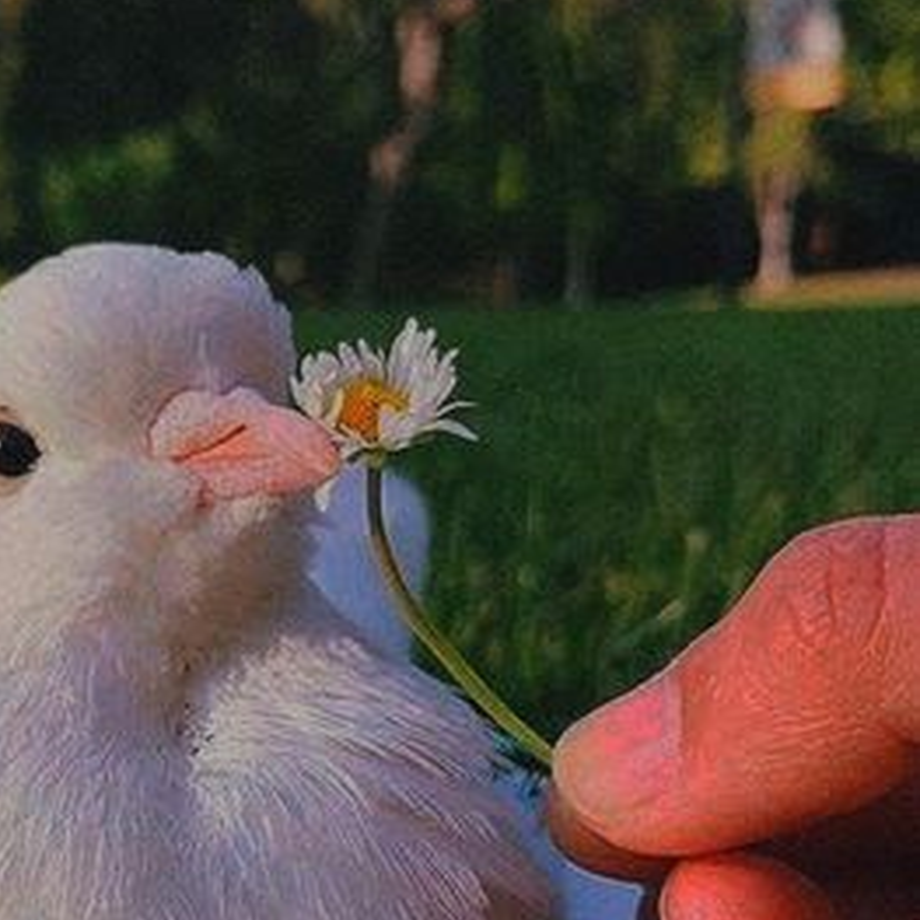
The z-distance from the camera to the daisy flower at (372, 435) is 353 mm.
